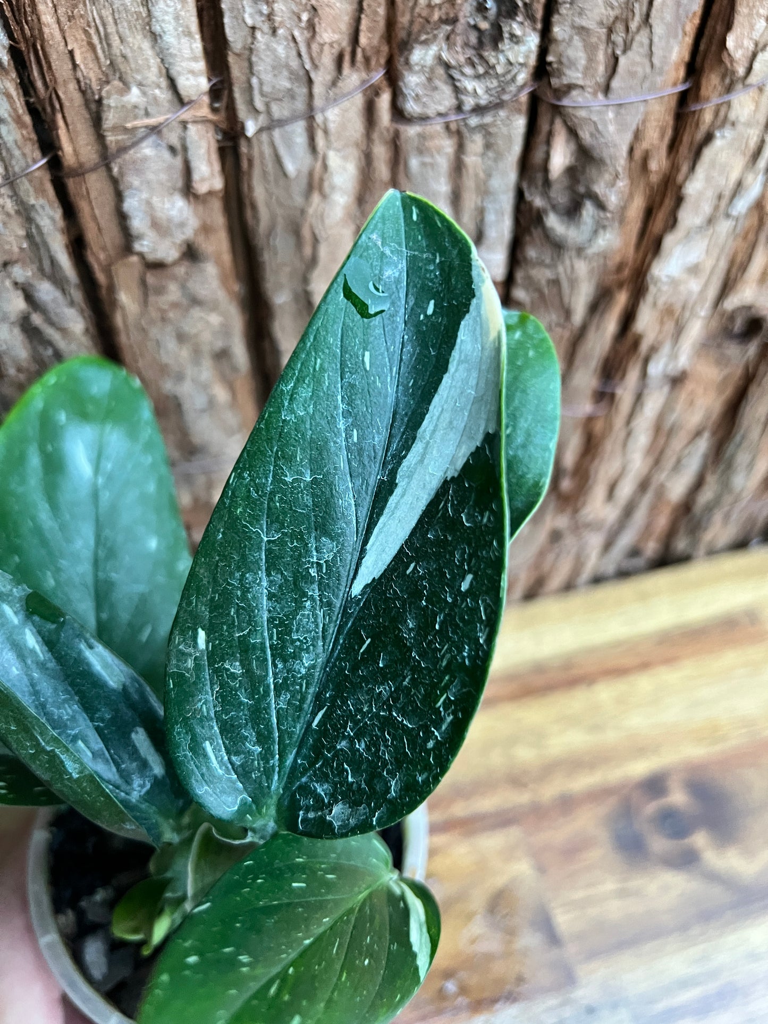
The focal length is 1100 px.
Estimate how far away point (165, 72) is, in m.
0.249
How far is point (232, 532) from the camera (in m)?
0.202
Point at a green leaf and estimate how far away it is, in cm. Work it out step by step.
Pixel: (355, 551)
Endpoints: (284, 827), (437, 213)
Size in the image = √((437 - 284)² + (827 - 213)²) = 633 px
Actual size ≈ 11.3 cm
Depth = focal length × actual size / size in the image = 1100 × 11.3 / 633 = 19.6 cm
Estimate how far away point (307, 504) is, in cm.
20.0
